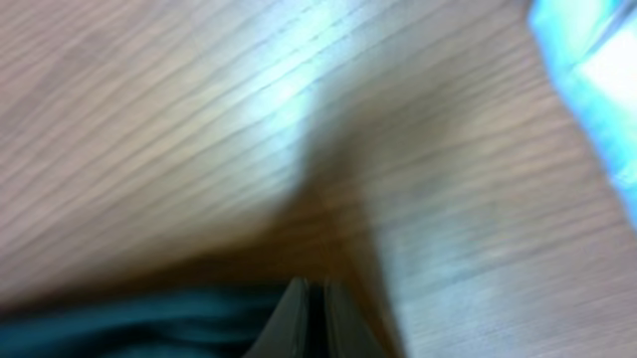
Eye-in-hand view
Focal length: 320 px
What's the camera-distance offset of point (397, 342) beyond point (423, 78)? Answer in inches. 1.7 inches.
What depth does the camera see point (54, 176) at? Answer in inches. 7.2 inches.
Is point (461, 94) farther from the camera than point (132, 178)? No.
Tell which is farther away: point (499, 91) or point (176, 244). Point (176, 244).
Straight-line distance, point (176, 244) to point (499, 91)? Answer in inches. 7.3 inches.
